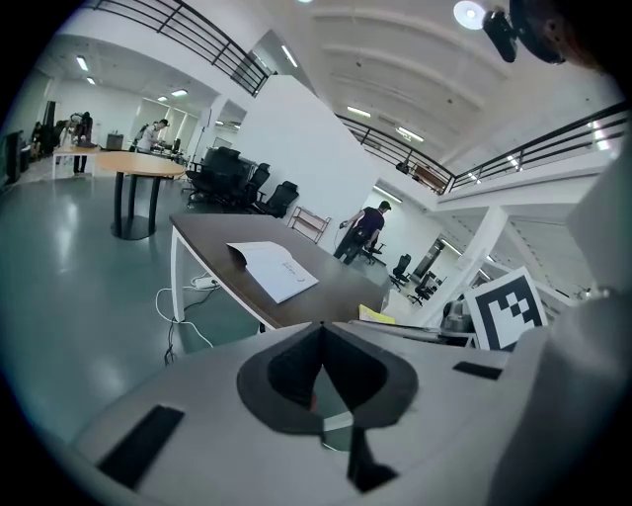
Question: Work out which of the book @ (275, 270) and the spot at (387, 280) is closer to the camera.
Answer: The book @ (275, 270) is nearer the lens.

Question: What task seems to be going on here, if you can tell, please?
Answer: The gripper seems to be held near a table with a white booklet on it, but the exact task isn't clear.

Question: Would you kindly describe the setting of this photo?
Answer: A large indoor workspace with white walls

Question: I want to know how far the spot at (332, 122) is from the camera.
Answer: I'd estimate 2.63 m.

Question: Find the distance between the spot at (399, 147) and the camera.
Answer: That's 3.73 m.

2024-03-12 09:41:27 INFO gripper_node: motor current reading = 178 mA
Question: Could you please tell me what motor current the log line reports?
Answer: The log line reports a motor current of 178 mA.

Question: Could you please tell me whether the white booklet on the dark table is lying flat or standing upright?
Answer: It is lying flat on the table, with its cover slightly curled up at one edge.

